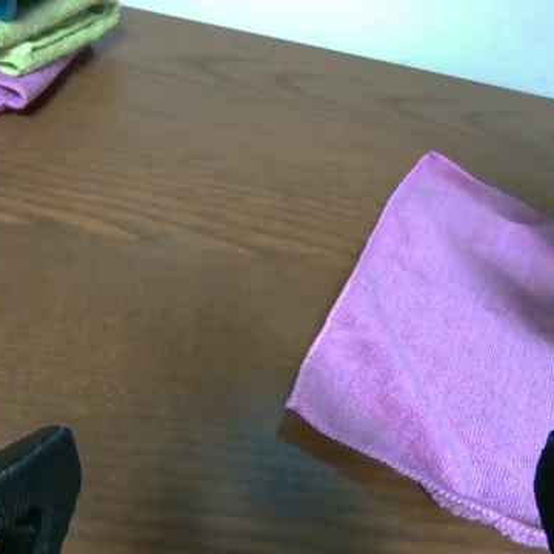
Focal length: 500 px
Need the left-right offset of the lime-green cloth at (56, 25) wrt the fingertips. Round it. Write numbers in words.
left nineteen centimetres
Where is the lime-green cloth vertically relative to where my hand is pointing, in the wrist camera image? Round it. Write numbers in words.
up eight centimetres
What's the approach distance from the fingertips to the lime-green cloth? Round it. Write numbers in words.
thirty-six centimetres
